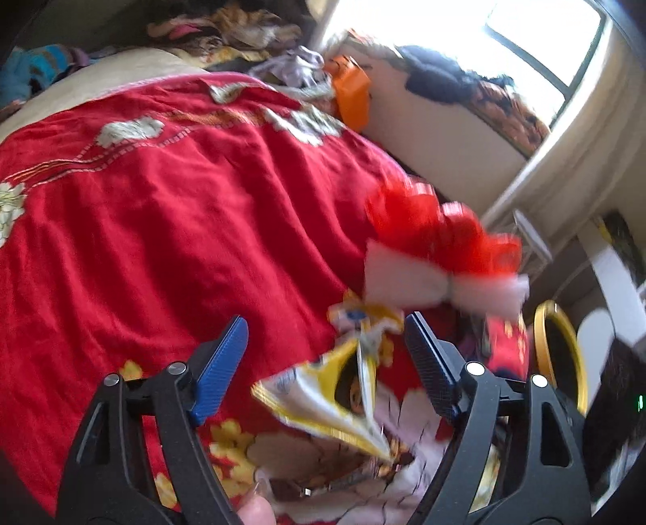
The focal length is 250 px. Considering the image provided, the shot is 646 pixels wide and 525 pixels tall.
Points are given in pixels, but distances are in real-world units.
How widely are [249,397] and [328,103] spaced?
135.3 centimetres

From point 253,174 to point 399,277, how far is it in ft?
0.558

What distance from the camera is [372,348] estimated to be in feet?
0.480

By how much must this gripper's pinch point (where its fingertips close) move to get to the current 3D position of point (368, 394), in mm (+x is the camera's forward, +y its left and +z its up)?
(-9, -26, -42)

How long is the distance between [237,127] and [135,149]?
0.475 feet

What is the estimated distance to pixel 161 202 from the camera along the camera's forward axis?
166mm

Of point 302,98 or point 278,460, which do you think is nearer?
point 278,460

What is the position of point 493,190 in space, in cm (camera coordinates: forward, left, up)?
(117.6, -100.1, 39.4)

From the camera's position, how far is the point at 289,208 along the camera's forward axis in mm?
210

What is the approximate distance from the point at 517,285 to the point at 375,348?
0.123m

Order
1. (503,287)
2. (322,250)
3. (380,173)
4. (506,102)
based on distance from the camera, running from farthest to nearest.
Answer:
1. (506,102)
2. (380,173)
3. (322,250)
4. (503,287)

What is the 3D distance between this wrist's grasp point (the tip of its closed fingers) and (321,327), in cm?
3.8

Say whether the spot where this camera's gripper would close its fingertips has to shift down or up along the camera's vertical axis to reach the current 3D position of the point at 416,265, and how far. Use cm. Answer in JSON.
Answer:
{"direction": "up", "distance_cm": 2.8}

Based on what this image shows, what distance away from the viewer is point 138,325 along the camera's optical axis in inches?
4.72

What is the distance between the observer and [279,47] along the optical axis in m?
1.122

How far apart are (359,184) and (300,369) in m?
0.226

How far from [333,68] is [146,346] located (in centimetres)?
153.3

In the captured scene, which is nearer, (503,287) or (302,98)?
(503,287)

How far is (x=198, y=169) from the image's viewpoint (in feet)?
0.718

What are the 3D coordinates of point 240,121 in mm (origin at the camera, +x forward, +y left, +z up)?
(303, 118, 194)

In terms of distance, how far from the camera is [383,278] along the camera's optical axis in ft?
0.566

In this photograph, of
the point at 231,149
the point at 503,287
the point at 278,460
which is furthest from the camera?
the point at 231,149

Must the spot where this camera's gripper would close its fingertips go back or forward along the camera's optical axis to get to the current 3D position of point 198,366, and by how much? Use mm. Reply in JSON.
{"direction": "back", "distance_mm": 61}

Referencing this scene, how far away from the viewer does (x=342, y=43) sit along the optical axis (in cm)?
123.3

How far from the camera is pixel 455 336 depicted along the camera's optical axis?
18.6 cm

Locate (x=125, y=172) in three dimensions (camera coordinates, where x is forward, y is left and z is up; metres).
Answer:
(0.173, 0.190, 0.082)

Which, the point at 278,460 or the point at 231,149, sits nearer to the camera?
the point at 278,460
